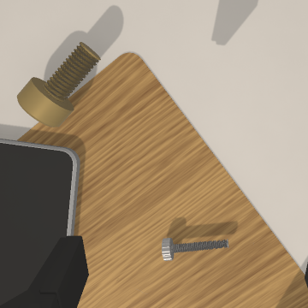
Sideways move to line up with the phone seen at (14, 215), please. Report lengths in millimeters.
124 millimeters left

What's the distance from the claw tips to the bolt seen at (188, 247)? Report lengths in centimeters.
Around 8.4 centimeters

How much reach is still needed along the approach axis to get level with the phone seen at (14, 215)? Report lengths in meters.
Around 0.081 meters

